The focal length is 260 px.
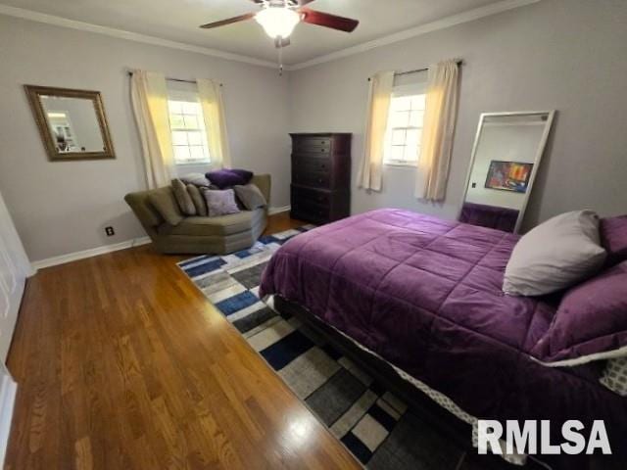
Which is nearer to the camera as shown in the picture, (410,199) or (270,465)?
(270,465)

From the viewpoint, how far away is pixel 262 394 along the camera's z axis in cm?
146

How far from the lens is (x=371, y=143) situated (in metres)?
3.59

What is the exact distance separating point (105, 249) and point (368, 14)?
13.1 feet

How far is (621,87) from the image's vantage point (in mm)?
2051

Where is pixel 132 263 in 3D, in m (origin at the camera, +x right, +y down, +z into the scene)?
(-2.06, 0.33, 2.98)

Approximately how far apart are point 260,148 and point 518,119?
138 inches

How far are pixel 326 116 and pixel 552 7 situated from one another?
8.74 feet

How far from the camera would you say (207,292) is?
2.40m

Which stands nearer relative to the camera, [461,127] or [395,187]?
[461,127]

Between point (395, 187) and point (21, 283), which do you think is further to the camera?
point (395, 187)

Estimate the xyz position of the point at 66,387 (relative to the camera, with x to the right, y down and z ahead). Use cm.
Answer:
(-142, 88, 151)

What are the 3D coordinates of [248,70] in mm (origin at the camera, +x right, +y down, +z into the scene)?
(-1001, -2536, 4023)

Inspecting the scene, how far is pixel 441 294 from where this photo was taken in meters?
1.22

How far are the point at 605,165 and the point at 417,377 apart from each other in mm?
2532

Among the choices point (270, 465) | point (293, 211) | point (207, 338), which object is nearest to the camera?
point (270, 465)

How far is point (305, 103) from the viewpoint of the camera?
175 inches

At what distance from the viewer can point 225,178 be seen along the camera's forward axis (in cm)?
352

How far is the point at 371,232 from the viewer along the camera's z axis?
2.00 metres

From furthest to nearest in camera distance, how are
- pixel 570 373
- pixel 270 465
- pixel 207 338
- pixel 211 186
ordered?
pixel 211 186 → pixel 207 338 → pixel 270 465 → pixel 570 373

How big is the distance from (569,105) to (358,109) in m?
2.25

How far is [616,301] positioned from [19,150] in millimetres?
4430

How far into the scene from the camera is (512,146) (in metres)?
2.57
